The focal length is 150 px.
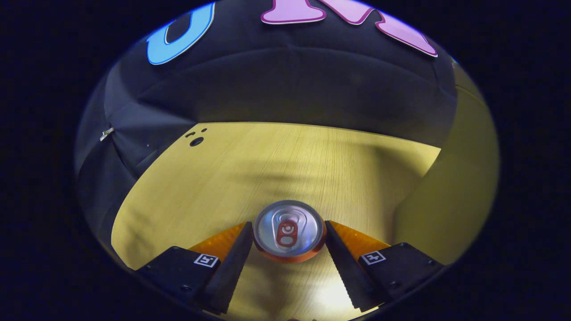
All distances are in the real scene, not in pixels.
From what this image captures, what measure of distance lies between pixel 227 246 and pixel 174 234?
21.3 cm

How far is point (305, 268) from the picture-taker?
147 mm

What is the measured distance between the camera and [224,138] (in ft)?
1.368

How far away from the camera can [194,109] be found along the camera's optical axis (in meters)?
0.426

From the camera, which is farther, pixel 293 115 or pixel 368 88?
pixel 293 115

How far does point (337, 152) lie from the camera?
0.316 meters

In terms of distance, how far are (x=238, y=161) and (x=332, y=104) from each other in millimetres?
273

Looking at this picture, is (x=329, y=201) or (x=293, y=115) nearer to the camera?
(x=329, y=201)

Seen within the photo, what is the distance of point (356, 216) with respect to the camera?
0.199 metres

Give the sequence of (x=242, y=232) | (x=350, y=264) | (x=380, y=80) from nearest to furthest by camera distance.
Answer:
(x=350, y=264), (x=242, y=232), (x=380, y=80)

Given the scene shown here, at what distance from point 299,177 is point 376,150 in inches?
8.59

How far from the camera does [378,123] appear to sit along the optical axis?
0.313 meters

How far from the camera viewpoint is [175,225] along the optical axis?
20.1cm

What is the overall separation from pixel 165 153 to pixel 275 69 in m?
0.515

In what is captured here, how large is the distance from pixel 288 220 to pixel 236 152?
0.975 ft

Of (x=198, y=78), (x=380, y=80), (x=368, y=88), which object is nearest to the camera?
(x=380, y=80)

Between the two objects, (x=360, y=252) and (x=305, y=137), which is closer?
(x=360, y=252)

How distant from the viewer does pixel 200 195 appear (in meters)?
0.258

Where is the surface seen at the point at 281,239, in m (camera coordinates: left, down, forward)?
(0.003, 0.062, 0.092)

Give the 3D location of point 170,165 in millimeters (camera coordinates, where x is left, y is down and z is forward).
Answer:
(368, 2, 351)

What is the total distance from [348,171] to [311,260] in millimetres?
201

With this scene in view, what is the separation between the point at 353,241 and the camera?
92mm

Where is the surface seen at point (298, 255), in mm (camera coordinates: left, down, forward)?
(-9, 73, 84)
